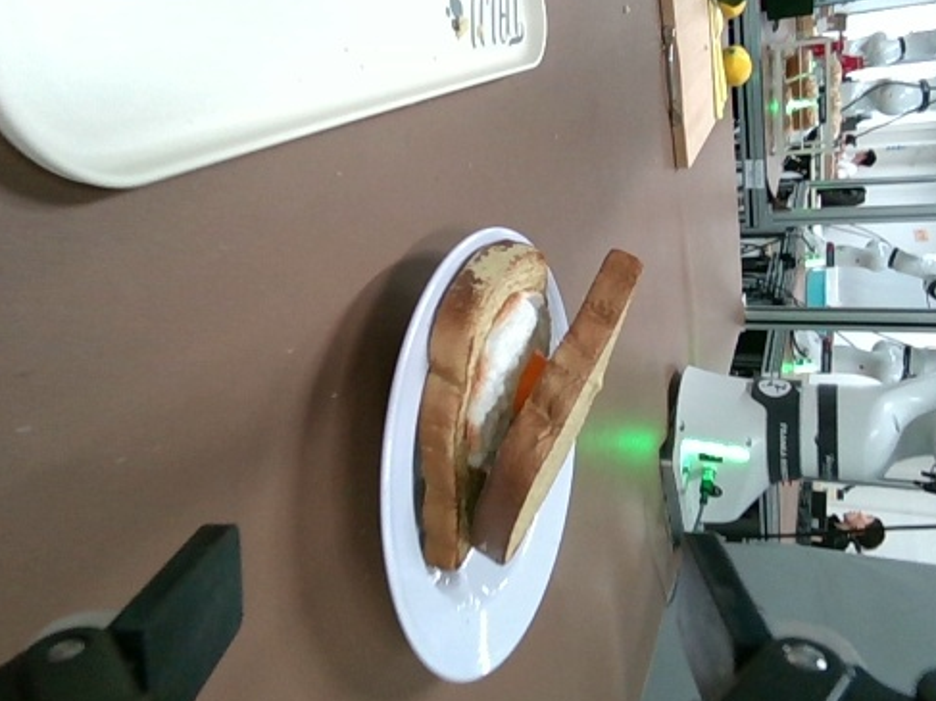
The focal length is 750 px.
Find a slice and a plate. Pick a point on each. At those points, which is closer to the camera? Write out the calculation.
Slice: at (544, 431), depth ≈ 31.7 cm
Plate: at (468, 617), depth ≈ 36.9 cm
Comparison: 31.7 < 36.9
Closer to the camera: slice
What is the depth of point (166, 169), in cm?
22.3
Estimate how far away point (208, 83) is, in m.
0.242
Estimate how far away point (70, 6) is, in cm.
19.8
